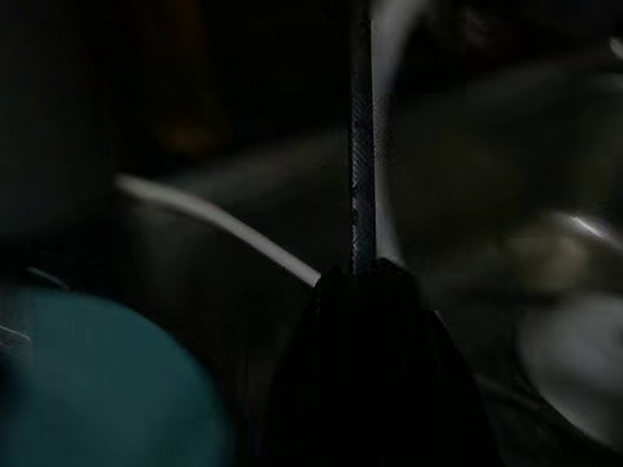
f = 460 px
<question>Please determine whether the spot at (563, 252) is closer to the camera than the spot at (133, 212). Yes or no?</question>
<answer>no</answer>
<question>how much further is the spot at (490, 321) than the spot at (379, 272) from the cam
Tell me briefly.</question>
<answer>Roughly 381 millimeters.</answer>
<question>The spot at (242, 173) — depth? Tell me briefly.</question>
<answer>Roughly 335 millimeters from the viewpoint.</answer>
<question>Along the viewing direction, how far away is the spot at (83, 375)? Tell me briefly.</question>
<answer>About 193 millimeters from the camera.</answer>
<question>Judge whether the spot at (137, 322) lies more than 110 millimeters away from the camera. Yes or no?</question>
<answer>yes</answer>
<question>Compute the norm of the vector from the spot at (379, 272) to the spot at (490, 321). Tell me briefly.</question>
<answer>Just about 426 millimeters.</answer>
<question>how far between the spot at (83, 375) and the spot at (133, 212)
Tell me briefly.</question>
<answer>Somewhere around 127 millimeters.</answer>
